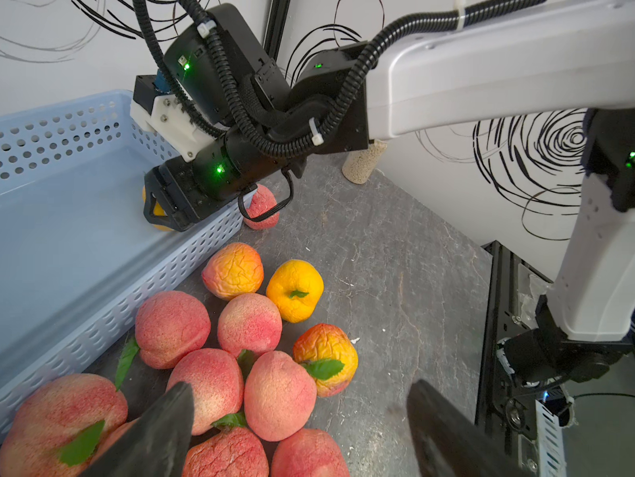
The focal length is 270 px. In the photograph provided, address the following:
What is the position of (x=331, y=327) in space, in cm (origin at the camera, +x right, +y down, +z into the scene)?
(1.5, 9.4, 30.1)

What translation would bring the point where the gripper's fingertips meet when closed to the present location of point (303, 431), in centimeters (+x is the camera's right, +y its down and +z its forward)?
(-0.7, 11.6, 15.1)

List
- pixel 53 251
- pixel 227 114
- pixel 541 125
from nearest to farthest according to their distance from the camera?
pixel 227 114, pixel 53 251, pixel 541 125

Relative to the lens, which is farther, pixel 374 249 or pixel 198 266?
pixel 374 249

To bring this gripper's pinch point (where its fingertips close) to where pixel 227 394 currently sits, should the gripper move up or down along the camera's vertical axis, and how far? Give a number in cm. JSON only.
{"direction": "down", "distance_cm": 7.4}

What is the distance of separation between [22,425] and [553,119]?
0.809 metres

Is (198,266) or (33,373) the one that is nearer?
(33,373)

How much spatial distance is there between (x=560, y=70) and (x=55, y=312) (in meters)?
0.459

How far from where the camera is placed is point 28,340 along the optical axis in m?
0.236

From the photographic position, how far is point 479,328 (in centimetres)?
48.9

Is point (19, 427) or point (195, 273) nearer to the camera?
point (19, 427)

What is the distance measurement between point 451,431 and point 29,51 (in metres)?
0.579

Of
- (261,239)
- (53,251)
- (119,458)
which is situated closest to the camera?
(119,458)

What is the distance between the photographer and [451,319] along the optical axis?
0.474 m

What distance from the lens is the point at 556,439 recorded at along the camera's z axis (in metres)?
0.409

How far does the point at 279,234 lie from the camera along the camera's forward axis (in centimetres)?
43.9

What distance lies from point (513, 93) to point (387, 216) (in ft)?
1.306

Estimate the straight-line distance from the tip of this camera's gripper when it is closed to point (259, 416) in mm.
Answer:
169

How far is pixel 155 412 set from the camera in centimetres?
7.3

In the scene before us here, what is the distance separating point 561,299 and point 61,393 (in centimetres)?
50.9

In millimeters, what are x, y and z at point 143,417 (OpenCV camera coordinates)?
(-50, 48, 72)

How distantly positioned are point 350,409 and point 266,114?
0.315 meters

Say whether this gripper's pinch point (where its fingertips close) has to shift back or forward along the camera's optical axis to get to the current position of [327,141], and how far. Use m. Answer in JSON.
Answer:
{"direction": "forward", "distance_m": 0.111}

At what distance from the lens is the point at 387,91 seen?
0.192m

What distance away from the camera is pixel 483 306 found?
1.732 feet

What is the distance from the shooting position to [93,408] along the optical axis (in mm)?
183

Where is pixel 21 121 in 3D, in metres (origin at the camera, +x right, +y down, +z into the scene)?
(-0.344, -0.127, 0.286)
